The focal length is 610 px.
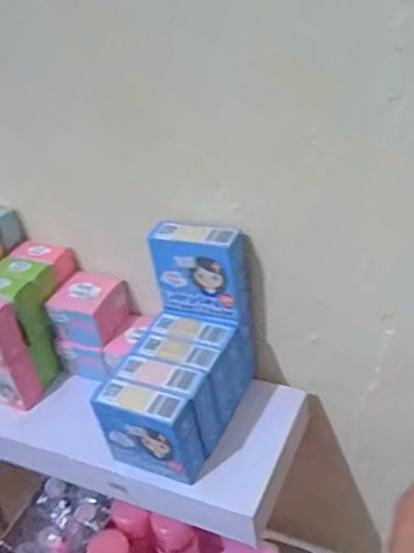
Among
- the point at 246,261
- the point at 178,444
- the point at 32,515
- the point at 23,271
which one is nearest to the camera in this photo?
the point at 178,444

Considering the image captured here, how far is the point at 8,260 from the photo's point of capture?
626mm

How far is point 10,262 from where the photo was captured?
62.6 centimetres

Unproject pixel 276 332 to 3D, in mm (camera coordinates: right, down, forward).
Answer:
(68, 55, 592)

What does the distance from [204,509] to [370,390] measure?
19.8cm

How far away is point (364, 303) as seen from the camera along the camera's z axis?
1.800 feet

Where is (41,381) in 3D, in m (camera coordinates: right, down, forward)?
(-0.173, 0.110, 0.634)

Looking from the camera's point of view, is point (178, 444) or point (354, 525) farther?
point (354, 525)

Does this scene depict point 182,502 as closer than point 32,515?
Yes

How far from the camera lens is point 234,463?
55.3cm

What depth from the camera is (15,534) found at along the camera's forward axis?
712 millimetres

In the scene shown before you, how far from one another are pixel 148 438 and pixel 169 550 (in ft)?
0.782

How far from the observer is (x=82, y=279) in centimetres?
66.5

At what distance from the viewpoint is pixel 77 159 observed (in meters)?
0.689

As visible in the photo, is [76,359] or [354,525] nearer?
[76,359]

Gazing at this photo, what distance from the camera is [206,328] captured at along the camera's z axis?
56.8 cm

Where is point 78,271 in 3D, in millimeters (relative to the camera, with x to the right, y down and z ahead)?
(-141, -6, 664)

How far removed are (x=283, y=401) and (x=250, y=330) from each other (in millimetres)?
77

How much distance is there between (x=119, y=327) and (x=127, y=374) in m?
0.108

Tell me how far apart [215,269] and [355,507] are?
40.6 cm

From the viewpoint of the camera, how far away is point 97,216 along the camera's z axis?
29.40 inches

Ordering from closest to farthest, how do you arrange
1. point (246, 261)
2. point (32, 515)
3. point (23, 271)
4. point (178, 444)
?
point (178, 444) < point (246, 261) < point (23, 271) < point (32, 515)

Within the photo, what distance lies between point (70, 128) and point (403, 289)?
38.7cm
